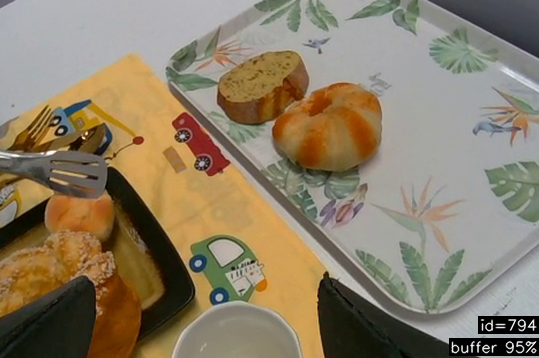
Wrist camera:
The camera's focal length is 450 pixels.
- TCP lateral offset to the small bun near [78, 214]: left 13.3 centimeters
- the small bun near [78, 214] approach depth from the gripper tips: 20.3 centimeters
